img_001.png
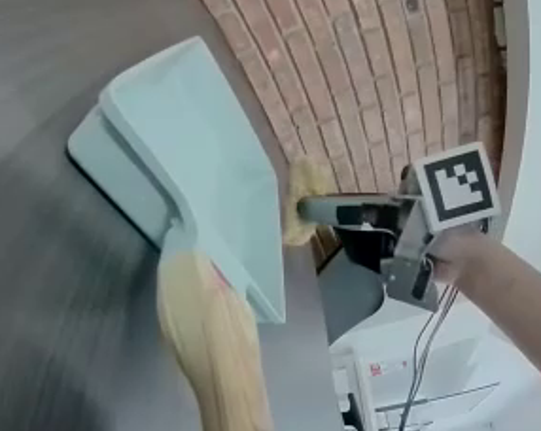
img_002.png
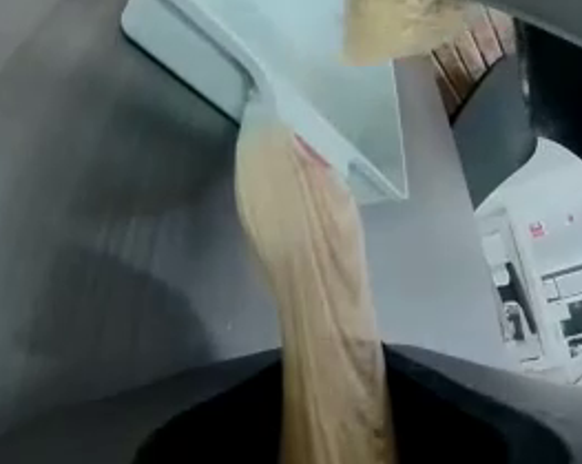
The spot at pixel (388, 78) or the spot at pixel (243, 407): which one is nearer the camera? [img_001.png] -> The spot at pixel (243, 407).
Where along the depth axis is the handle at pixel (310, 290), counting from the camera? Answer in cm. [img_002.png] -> About 8.3 centimeters.
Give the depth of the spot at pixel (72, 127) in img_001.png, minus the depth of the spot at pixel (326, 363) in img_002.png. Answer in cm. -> 3.4 centimeters.
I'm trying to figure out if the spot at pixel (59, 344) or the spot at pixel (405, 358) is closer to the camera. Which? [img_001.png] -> The spot at pixel (59, 344).
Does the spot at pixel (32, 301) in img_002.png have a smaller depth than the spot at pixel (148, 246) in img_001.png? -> Yes.
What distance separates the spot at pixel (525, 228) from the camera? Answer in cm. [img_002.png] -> About 125.5 centimeters.
